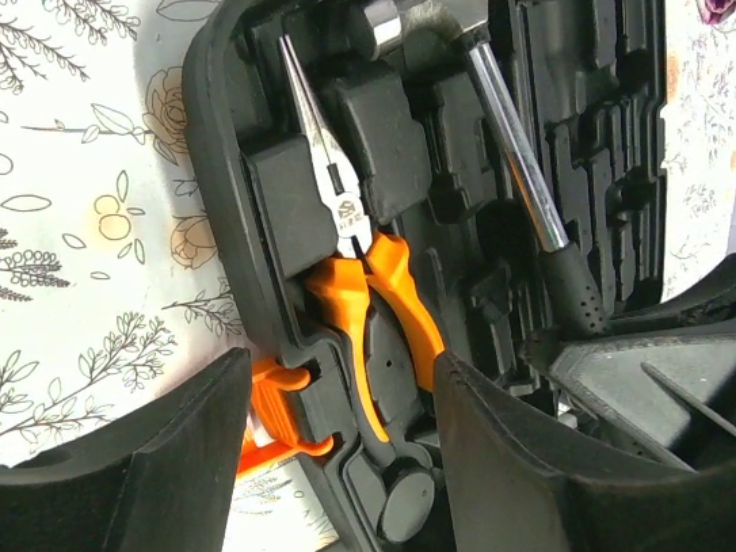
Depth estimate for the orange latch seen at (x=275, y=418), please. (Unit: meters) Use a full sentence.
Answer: The orange latch seen at (x=275, y=418) is at a depth of 0.178 m.
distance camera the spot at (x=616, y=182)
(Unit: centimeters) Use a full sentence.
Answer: The spot at (x=616, y=182) sits 28.8 cm from the camera.
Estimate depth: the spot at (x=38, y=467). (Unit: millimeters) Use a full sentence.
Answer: In camera coordinates, the spot at (x=38, y=467) has a depth of 67 mm.
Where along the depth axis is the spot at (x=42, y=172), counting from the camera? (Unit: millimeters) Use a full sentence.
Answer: The distance from the camera to the spot at (x=42, y=172) is 137 mm.
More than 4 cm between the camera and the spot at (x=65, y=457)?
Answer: yep
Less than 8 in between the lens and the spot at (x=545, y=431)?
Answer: yep
